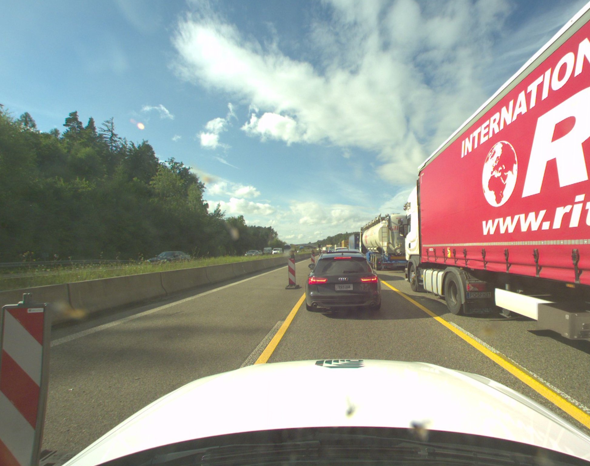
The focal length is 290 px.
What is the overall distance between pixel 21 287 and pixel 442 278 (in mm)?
9498

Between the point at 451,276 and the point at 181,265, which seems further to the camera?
the point at 181,265

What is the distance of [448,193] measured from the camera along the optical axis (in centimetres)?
635

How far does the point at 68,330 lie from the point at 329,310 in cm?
518

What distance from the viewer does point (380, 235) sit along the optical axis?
18.6 m

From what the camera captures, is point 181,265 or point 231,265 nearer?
point 181,265

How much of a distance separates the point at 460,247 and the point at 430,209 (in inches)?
86.6

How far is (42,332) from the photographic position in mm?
6598

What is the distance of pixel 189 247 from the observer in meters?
58.2

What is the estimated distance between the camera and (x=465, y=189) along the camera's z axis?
18.1 ft

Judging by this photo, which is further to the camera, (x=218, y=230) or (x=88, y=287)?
(x=218, y=230)

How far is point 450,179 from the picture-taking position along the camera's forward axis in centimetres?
628

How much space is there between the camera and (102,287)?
8.48 metres

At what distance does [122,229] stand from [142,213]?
7.40 meters

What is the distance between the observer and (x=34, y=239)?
31293 millimetres

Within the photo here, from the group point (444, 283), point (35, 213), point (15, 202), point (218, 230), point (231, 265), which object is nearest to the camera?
point (444, 283)

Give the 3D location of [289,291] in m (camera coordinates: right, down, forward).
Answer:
(-0.12, 2.25, 11.56)

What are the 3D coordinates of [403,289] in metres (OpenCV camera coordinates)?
(4.13, 2.09, 10.52)

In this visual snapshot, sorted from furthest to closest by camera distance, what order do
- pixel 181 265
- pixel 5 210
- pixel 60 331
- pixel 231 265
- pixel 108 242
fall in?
pixel 108 242
pixel 5 210
pixel 231 265
pixel 181 265
pixel 60 331

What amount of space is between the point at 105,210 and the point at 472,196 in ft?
143

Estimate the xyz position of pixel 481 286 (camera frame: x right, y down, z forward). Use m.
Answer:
(3.78, 1.06, 5.41)

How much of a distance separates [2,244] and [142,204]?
20717 mm

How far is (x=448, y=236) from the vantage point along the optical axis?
6.39 meters
